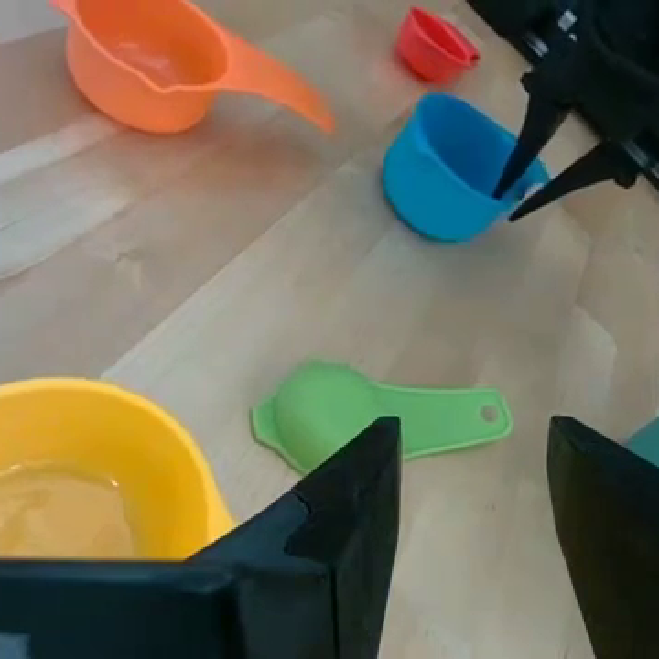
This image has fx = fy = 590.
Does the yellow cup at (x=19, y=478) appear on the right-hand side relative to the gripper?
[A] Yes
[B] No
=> B
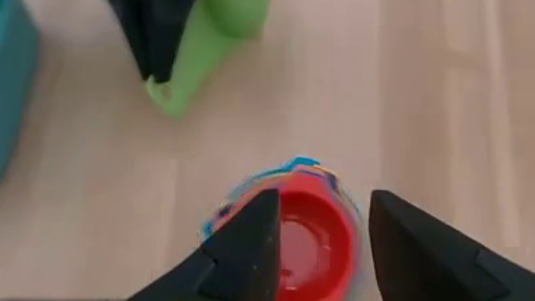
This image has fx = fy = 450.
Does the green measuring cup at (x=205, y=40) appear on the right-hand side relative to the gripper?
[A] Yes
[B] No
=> B
